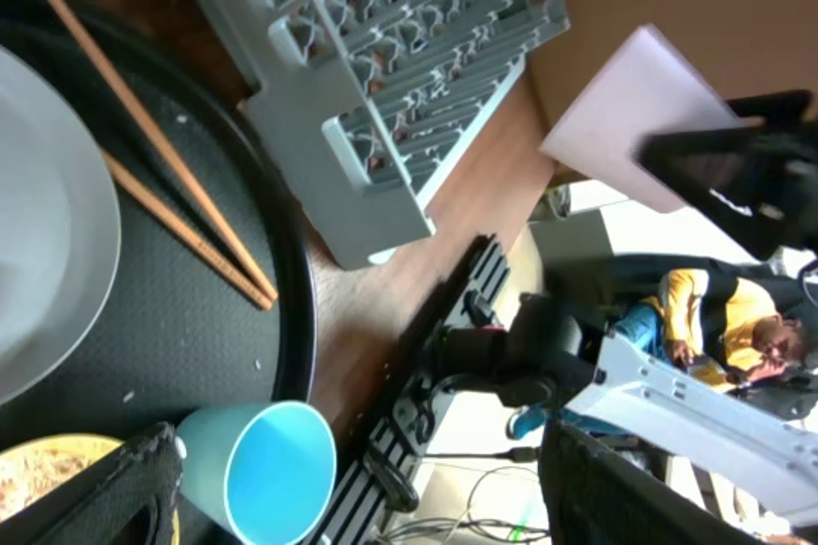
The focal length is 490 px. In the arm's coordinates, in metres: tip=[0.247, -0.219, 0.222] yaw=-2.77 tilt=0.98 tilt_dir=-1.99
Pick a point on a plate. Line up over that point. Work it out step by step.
Plate: pixel (37, 183)
Spot straight below the gripper: (34, 385)
Error right in the picture: about -0.011 m
Error up in the picture: about 0.107 m
Picture right, in the arm's axes = (cos(yaw), sin(yaw)) = (cos(-2.77), sin(-2.77)) = (-0.932, -0.363)
Picture up, in the arm's axes = (-sin(yaw), cos(yaw)) = (0.363, -0.932)
Move = error right * picture right + error up * picture up = -0.011 * (-0.932, -0.363) + 0.107 * (0.363, -0.932) = (0.049, -0.096) m
Target = tip + move = (0.247, -0.219) + (0.049, -0.096) = (0.296, -0.315) m
Length of the move = sqrt(0.049^2 + (-0.096)^2) = 0.108 m
Lined up before the move (within 0.02 m)? 0.108 >= 0.02, so no
